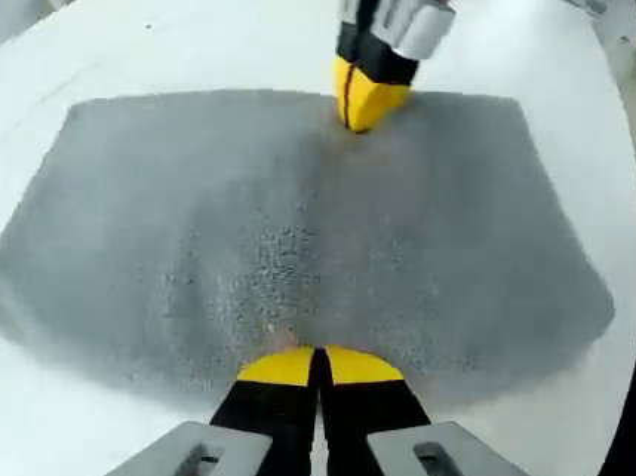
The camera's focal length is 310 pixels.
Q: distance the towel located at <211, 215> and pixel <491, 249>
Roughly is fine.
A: About 15 centimeters, straight-line.
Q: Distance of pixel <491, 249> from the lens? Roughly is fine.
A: 15 centimeters from the camera.
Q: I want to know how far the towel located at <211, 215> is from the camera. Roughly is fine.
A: Close to 16 centimeters.
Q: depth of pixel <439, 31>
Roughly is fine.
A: The camera is 11 centimeters from pixel <439, 31>.
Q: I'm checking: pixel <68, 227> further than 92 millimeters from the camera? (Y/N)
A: Y
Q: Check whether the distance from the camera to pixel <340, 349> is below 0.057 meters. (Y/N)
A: N
